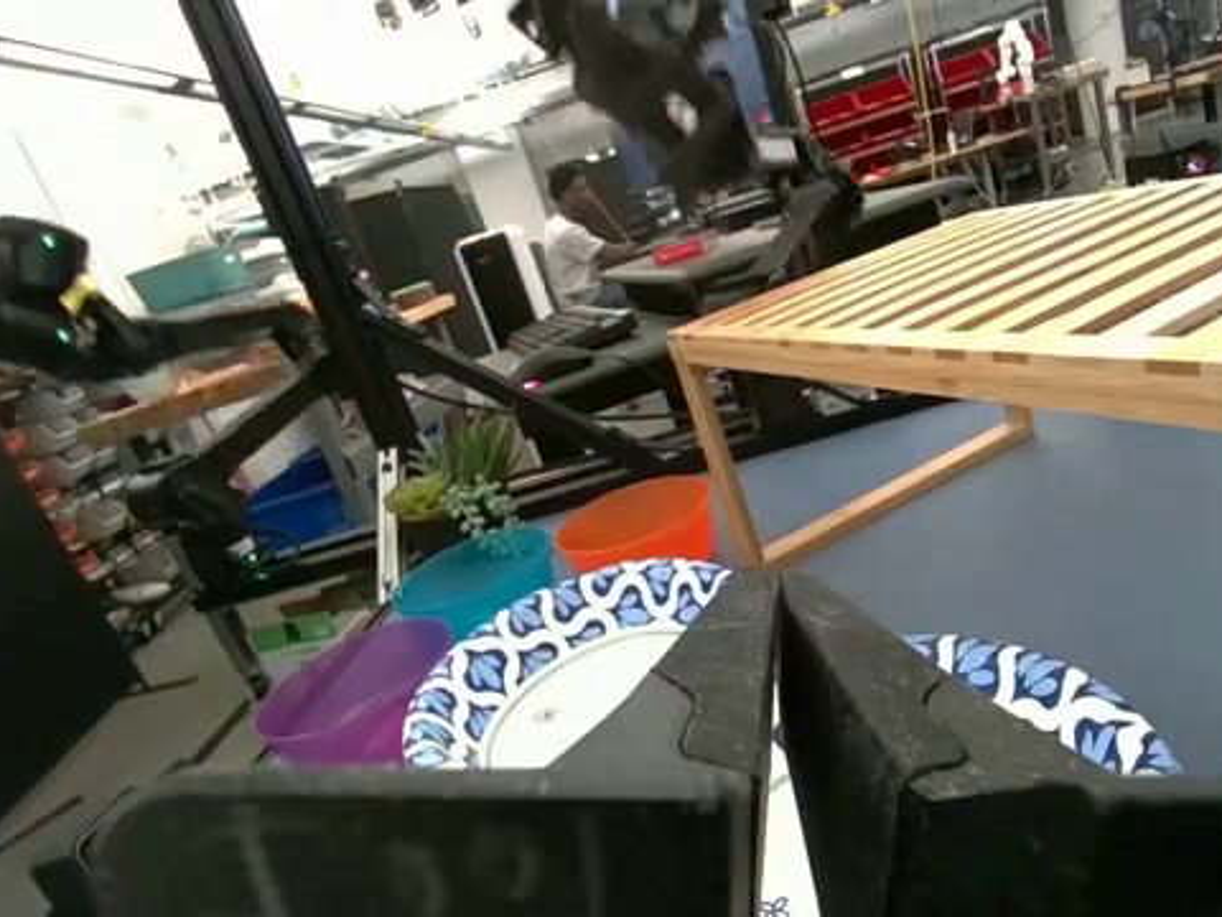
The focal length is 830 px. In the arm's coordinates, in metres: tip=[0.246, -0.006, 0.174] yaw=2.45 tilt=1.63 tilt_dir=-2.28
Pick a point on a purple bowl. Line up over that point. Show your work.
Purple bowl: at (357, 737)
Going straight down, the gripper lands: below the picture
Gap right in the picture ≈ -0.273 m
Gap up in the picture ≈ 0.310 m
Picture right, in the arm's axes = (cos(yaw), sin(yaw)) = (cos(2.45), sin(2.45)) = (-0.770, 0.638)
Picture up, in the arm's axes = (-sin(yaw), cos(yaw)) = (-0.638, -0.770)
Move = gap right * picture right + gap up * picture up = -0.273 * (-0.770, 0.638) + 0.310 * (-0.638, -0.770) = (0.012, -0.413) m
Target = tip + move = (0.246, -0.006) + (0.012, -0.413) = (0.258, -0.419) m
Length of the move = sqrt(0.012^2 + (-0.413)^2) = 0.413 m
Already lined up (within 0.02 m)? 0.413 >= 0.02, so no
